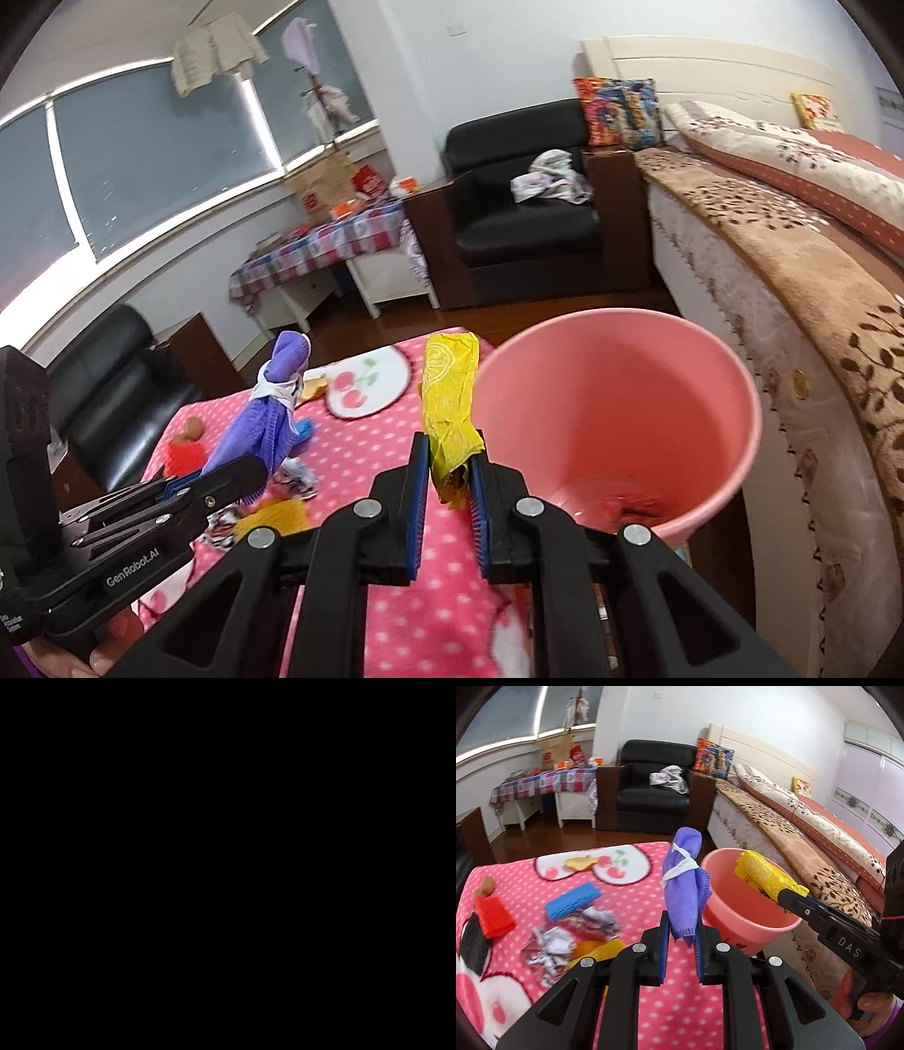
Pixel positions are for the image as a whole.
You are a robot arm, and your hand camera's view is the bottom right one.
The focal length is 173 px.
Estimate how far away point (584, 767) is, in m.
1.056
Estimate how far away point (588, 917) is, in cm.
19.5
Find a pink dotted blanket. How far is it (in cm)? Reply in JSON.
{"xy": [675, 1008], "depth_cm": 14.7}
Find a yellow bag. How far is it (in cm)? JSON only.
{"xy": [764, 877], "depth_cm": 17.0}
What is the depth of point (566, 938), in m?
0.149
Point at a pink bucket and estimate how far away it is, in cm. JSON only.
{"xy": [724, 910], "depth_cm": 23.1}
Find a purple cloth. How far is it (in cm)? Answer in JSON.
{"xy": [682, 887], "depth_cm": 11.7}
